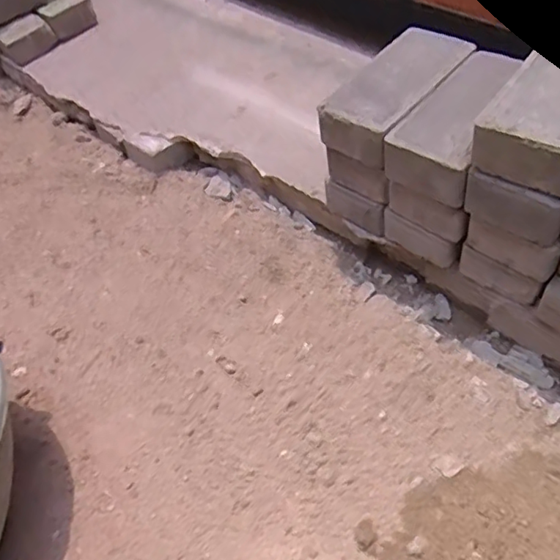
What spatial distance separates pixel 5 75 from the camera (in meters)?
1.317

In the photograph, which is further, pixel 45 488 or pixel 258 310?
pixel 258 310

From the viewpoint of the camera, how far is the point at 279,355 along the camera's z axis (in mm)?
768

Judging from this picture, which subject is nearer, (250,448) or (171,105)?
(250,448)

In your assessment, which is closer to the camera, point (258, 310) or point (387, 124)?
point (387, 124)

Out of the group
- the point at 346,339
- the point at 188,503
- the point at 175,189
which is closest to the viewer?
the point at 188,503

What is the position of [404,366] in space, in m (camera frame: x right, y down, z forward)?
(0.162, 0.113, 0.739)

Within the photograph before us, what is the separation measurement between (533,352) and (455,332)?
0.099 meters

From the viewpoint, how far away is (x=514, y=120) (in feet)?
1.791

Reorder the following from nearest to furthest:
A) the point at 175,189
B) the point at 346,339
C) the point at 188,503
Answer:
the point at 188,503 < the point at 346,339 < the point at 175,189

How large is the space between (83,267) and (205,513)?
1.447ft

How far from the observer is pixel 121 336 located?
0.806 metres

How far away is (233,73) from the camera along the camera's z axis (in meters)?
1.077

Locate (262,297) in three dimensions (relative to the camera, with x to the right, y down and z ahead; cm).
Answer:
(-2.6, 2.6, 84.4)

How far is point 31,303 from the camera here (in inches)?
32.93

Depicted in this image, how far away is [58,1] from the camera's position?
120.7cm

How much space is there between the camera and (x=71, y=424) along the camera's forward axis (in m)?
0.720

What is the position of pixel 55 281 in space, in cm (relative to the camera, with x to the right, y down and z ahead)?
(-34.5, 0.2, 87.3)

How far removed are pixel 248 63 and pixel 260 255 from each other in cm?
42.5

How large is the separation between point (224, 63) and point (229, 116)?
0.533ft

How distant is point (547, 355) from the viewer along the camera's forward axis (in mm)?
717

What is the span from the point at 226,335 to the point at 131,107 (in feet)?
1.864

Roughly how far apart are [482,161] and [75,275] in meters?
0.612
